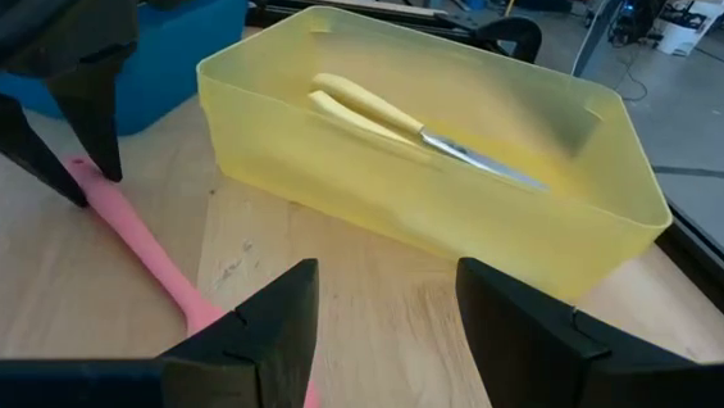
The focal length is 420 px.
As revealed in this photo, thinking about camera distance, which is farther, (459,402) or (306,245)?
(306,245)

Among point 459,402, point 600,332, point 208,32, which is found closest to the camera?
point 600,332

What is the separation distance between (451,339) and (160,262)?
147 millimetres

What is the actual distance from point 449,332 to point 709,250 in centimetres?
19.1

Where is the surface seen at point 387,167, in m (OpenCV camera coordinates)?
(0.013, -0.019, 0.213)

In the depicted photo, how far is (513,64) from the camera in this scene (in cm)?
33.8

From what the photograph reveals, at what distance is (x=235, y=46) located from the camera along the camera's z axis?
0.25m

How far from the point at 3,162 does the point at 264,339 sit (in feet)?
0.87

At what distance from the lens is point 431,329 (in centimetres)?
20.4

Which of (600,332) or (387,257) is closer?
(600,332)

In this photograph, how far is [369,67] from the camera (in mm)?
367

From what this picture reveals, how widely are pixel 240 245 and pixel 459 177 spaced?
0.12 m

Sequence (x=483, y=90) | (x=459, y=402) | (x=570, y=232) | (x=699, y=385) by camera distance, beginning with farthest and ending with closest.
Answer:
(x=483, y=90), (x=570, y=232), (x=459, y=402), (x=699, y=385)

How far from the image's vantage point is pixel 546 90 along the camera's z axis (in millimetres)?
342

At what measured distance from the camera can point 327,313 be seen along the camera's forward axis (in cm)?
19.8

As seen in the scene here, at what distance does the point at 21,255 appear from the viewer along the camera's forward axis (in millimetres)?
189

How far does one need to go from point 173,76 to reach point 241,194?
0.12m

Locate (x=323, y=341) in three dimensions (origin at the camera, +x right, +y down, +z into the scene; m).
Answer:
(-0.018, 0.063, 0.187)

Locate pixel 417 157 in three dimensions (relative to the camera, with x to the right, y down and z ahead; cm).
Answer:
(2.6, -2.3, 20.1)

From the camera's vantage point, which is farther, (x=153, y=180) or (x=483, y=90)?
(x=483, y=90)

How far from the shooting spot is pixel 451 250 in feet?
0.78

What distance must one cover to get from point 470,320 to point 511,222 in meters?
0.12

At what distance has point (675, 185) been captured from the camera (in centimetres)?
224.4
